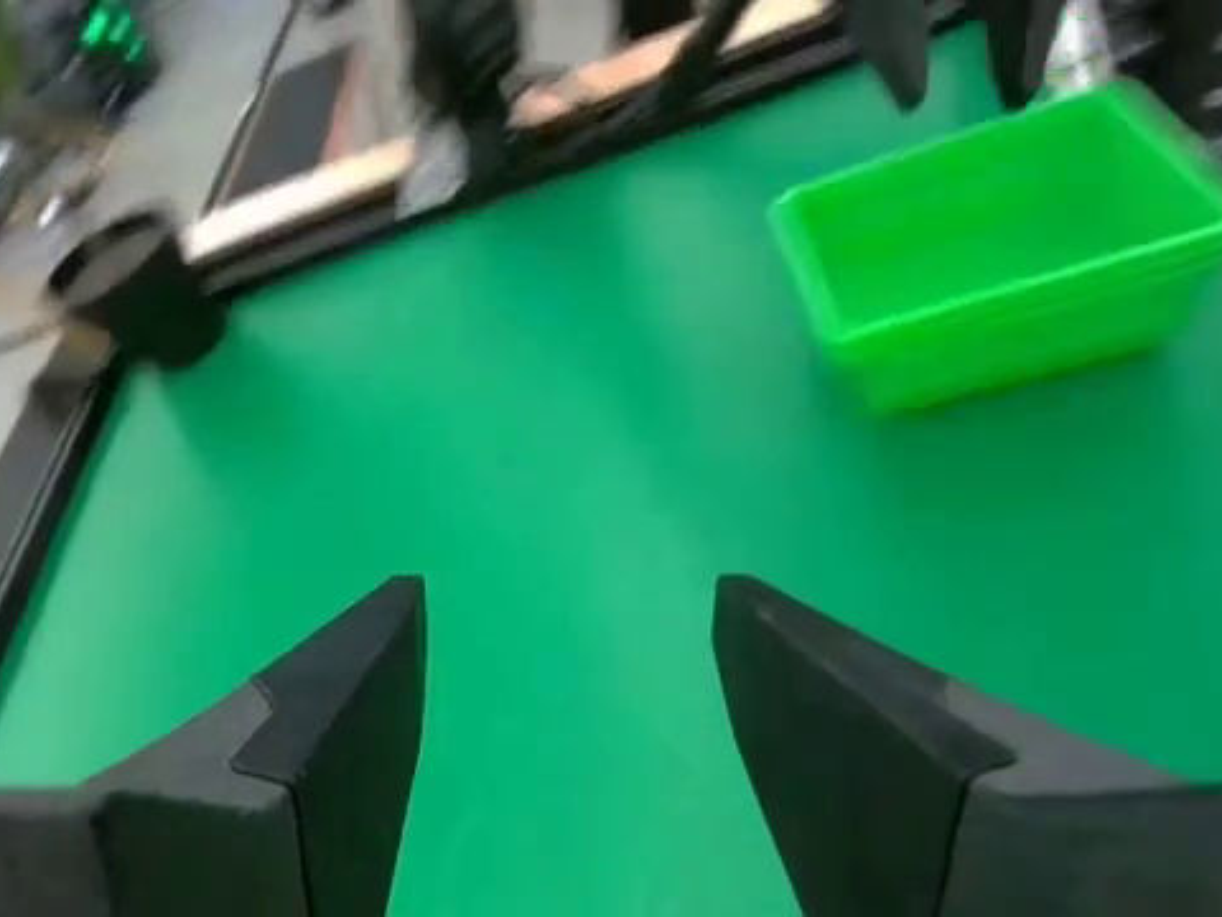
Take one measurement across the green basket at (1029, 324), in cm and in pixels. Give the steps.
Real span ≈ 12.6 cm
Opposite edges: (975, 127), (1061, 373)
Span in the image = √((1061 − 975)² + (373 − 127)²) = 261 px
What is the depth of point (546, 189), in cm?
66.0
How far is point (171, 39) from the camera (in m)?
4.95
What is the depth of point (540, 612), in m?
0.41
